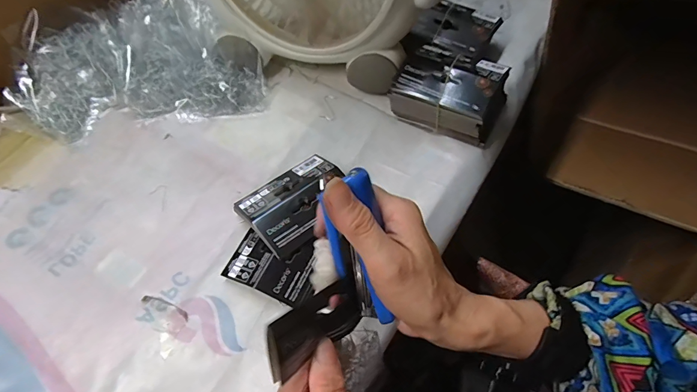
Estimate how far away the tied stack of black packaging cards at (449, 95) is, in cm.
41.3
